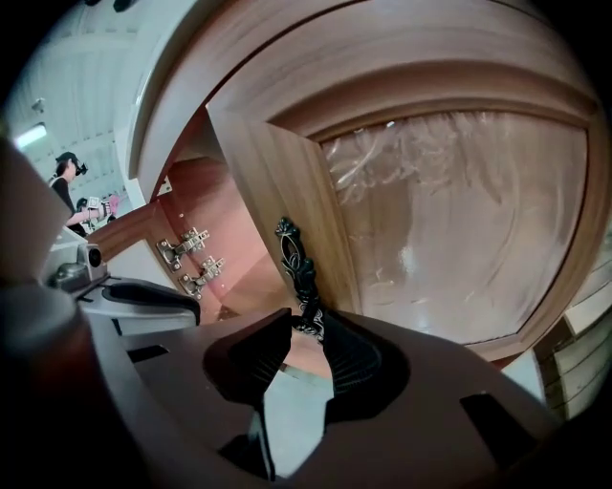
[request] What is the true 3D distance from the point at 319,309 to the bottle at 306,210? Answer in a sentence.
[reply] I can't see the bottle here.
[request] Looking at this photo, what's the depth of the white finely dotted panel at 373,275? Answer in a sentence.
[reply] I'd need a view that shows the white finely dotted panel, and this one doesn't.
[request] farther from camera: the dark ornate handle at 295,263 or the point at 208,322? Answer in a sentence.
[reply] Checking the dark ornate handle at 295,263 against the point at 208,322, the farther from the camera turns out to be the point at 208,322.
[request] what is the distance from camera to the point at 183,188 minus the distance to the point at 341,262
Answer in a sentence.
[reply] Depth-wise, the point at 183,188 exceeds the point at 341,262 by 15.4 cm.
